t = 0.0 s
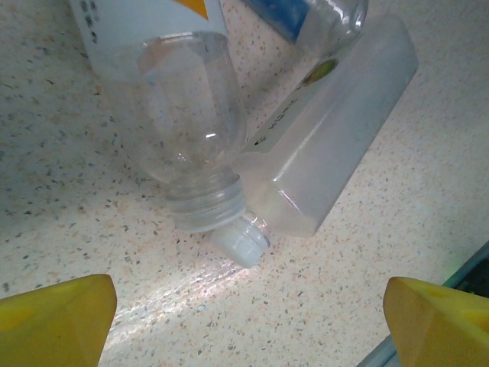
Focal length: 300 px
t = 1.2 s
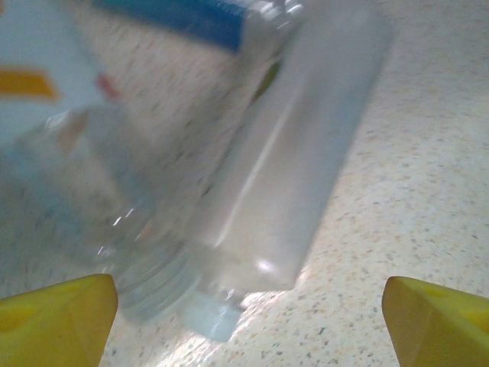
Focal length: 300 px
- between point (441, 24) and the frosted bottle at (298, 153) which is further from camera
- Point (441, 24).
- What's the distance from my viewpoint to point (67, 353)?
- Approximately 7.0 centimeters.
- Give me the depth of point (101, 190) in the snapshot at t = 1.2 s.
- Approximately 16.3 centimeters.
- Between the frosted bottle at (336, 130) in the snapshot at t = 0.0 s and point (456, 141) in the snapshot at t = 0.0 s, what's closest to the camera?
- The frosted bottle at (336, 130) in the snapshot at t = 0.0 s.
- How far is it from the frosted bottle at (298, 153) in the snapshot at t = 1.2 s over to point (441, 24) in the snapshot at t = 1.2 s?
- Approximately 25.0 centimeters.
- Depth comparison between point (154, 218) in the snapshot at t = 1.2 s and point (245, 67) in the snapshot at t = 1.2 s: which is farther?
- Point (245, 67) in the snapshot at t = 1.2 s.
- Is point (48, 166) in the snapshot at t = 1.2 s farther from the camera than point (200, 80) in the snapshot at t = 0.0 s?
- Yes.
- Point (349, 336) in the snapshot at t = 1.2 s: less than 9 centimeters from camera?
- No.
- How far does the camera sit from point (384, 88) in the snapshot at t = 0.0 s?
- Approximately 20.2 centimeters.
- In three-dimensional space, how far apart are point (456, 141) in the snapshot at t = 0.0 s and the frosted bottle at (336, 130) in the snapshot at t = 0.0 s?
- Approximately 29.5 centimeters.
